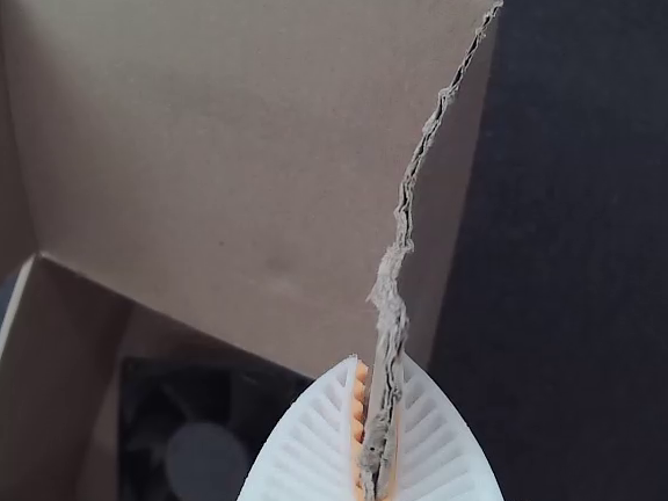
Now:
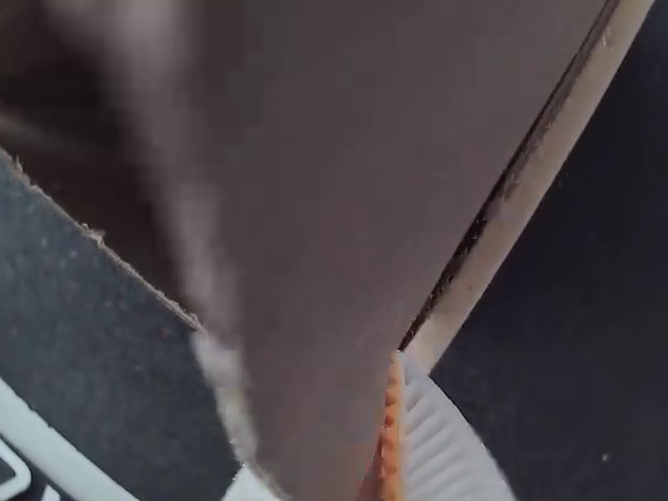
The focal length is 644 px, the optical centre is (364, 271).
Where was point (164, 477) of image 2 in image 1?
out of view
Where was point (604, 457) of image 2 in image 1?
out of view
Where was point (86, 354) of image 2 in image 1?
out of view
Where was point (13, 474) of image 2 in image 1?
out of view
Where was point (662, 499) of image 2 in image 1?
out of view
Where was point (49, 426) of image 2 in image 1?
out of view
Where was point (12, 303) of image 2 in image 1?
out of view
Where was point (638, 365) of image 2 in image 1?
out of view
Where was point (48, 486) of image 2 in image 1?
out of view
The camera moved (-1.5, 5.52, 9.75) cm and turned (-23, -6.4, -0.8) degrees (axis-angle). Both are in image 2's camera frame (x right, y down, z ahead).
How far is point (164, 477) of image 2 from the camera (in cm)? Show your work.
Same point in image 1: out of view, so can't triangulate
Estimated depth ≈ 25.3 cm
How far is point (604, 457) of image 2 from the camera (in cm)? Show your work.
Same point in image 1: out of view, so can't triangulate
Estimated depth ≈ 19.7 cm
